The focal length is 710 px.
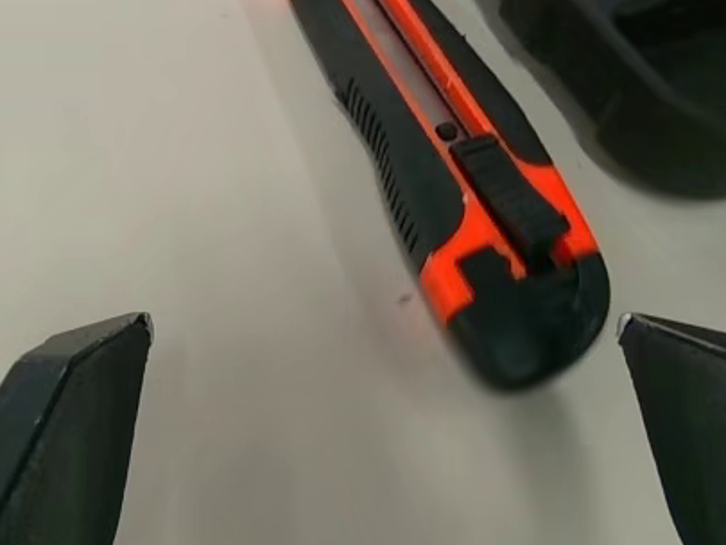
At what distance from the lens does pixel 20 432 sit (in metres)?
0.064

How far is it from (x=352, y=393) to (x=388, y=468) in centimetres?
1.6

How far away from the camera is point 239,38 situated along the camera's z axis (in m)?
0.178

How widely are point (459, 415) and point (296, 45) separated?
100 millimetres

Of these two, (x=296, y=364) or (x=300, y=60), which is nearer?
(x=296, y=364)

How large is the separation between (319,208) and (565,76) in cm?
7.0

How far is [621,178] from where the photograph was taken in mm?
175

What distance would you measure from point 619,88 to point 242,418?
10.8cm

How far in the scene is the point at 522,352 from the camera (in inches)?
5.35

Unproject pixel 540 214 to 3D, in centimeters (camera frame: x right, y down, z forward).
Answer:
(3.6, -1.2, 14.7)

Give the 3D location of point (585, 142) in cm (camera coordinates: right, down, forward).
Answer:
(5.5, -3.2, 17.9)

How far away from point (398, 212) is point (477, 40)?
63 mm

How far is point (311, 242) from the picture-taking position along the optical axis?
0.504 feet

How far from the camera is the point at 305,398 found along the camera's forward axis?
137 mm

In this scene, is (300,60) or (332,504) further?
(300,60)

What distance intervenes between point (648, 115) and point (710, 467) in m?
0.096

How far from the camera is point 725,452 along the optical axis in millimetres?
78

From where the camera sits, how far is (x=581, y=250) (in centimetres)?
14.6

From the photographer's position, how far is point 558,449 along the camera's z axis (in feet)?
0.464

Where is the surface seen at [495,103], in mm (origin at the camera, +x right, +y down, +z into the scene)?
(30, -39, 165)

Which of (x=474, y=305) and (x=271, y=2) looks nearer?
(x=474, y=305)
